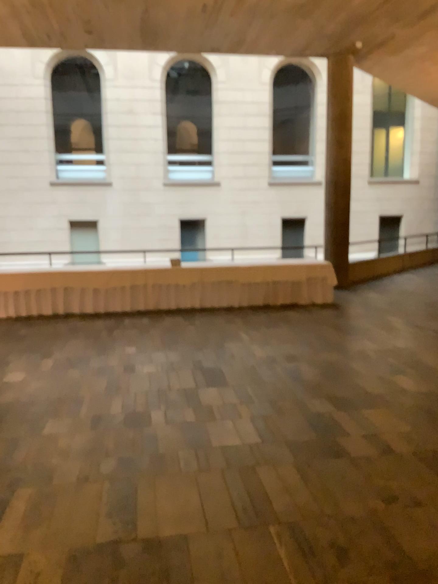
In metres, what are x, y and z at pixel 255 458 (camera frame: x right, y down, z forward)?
(0.24, 1.11, 3.15)

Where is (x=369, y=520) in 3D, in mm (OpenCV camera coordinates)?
(774, 1198, 2510)

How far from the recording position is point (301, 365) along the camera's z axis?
4.99 metres

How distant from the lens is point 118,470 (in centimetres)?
305

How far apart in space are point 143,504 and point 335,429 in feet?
5.01

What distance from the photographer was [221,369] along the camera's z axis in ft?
16.3

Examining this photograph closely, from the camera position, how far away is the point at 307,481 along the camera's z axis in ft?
9.41

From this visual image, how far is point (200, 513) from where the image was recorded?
2.59m

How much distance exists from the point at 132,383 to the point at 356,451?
2236 millimetres

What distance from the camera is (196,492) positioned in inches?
109

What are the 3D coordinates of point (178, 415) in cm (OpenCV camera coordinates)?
(-32, 102, 388)

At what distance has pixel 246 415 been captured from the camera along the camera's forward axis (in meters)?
3.84

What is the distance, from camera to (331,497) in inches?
107

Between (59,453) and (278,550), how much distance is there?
165 centimetres

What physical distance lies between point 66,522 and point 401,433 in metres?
2.27

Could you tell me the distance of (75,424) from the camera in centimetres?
374
